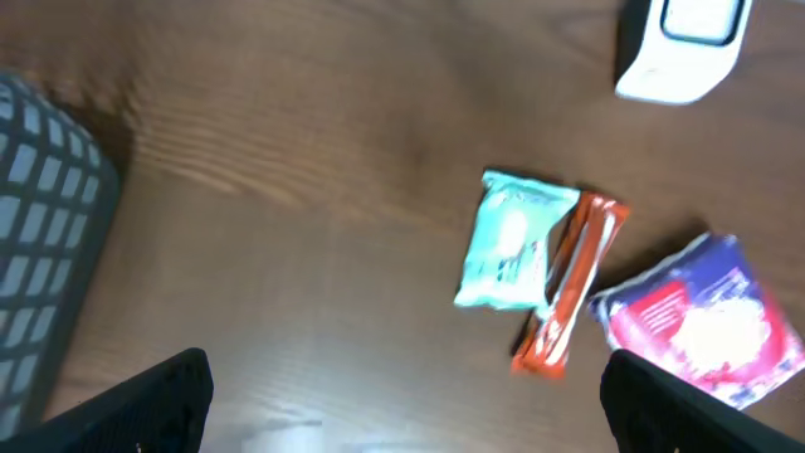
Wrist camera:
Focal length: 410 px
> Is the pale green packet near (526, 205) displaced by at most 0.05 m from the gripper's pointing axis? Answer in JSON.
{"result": false}
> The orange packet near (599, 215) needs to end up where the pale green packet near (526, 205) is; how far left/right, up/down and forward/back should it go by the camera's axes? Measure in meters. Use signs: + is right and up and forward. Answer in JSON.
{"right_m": -0.068, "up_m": 0.009, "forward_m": -0.006}
